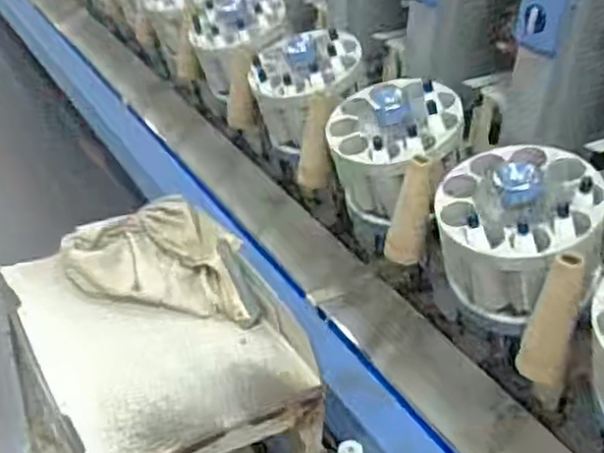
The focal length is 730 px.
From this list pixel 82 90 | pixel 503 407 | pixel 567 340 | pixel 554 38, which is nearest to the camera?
pixel 567 340

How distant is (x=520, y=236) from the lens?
1.08 m

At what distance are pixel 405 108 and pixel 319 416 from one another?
567 millimetres

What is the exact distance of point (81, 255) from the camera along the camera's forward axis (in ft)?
4.45

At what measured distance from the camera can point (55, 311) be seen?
4.154 ft

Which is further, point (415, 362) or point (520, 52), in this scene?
point (415, 362)

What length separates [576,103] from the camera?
136.8 centimetres

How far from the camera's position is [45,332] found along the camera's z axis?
1.23m

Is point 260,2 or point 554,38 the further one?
point 260,2

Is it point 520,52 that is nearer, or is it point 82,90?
point 520,52

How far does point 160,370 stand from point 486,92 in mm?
853

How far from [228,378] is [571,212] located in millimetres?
591

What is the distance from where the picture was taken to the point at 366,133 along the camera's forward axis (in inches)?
51.49

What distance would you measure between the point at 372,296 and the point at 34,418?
82.3cm

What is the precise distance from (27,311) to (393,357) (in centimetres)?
87.9

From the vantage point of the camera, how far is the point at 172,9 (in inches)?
75.38

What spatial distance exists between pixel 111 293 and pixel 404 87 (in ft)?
2.20

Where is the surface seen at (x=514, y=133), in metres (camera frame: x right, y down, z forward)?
(0.416, -0.184, 1.459)

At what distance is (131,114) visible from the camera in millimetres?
2568

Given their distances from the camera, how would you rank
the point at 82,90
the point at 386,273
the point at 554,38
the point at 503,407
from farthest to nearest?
1. the point at 82,90
2. the point at 386,273
3. the point at 503,407
4. the point at 554,38

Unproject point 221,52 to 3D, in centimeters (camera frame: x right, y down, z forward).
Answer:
(-19.6, -42.0, 174.8)

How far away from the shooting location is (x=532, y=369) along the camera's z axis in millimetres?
1113

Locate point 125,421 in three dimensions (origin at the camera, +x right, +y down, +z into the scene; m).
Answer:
(-0.265, 0.290, 1.072)
